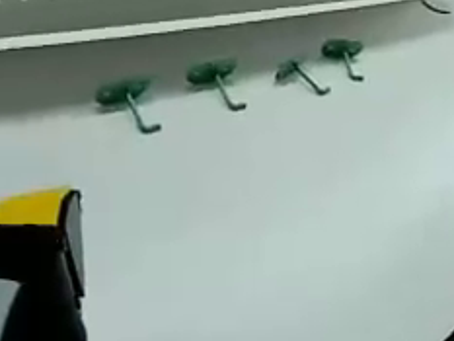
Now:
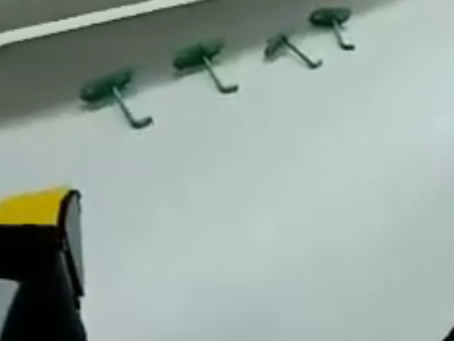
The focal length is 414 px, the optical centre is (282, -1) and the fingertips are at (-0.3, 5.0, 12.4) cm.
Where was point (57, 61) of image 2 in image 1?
[76, 66]
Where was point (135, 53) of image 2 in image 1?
[151, 66]
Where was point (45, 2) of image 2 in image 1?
[70, 11]
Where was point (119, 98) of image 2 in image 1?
[133, 104]
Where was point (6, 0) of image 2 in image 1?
[34, 5]
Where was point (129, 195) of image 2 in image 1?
[134, 197]
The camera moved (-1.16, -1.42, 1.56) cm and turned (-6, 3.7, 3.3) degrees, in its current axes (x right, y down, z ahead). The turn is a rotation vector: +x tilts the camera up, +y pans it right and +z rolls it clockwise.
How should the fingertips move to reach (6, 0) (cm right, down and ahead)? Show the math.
Match in image 1: (34, 5)
Lens distortion: too large to triangulate
Estimated depth ≈ 27.6 cm
Right of the camera ≈ -22.0 cm
Down from the camera ≈ 0.2 cm
From the fingertips = (right, down, depth) - fingertips = (-22.0, 0.2, 27.6) - (-0.3, 5.0, 12.4) = (-21.7, -4.8, 15.2) cm
Between the fingers? no
